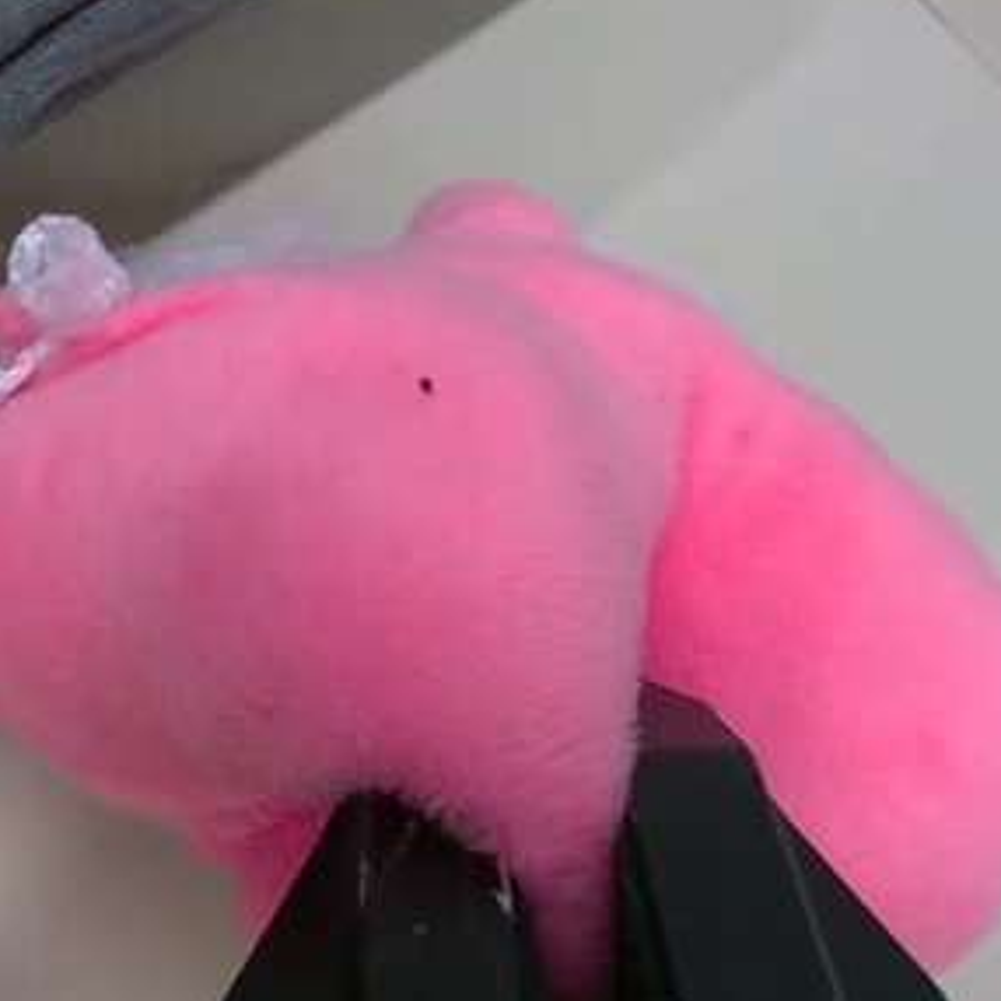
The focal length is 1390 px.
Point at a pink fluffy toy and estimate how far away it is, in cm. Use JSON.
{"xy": [309, 530], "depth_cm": 7.6}
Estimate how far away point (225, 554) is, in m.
0.08
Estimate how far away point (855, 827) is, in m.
0.10
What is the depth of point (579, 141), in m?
0.19
